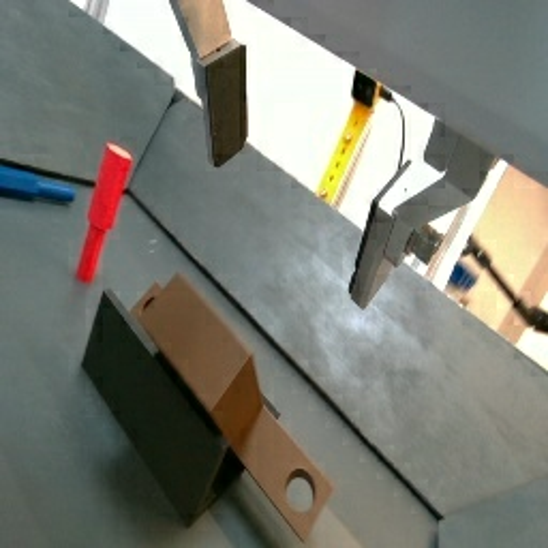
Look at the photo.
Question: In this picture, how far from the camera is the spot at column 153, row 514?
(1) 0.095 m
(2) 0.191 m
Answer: 2

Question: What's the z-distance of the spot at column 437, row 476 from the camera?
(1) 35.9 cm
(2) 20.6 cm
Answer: 1

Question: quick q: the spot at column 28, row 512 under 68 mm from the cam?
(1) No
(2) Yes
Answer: 1

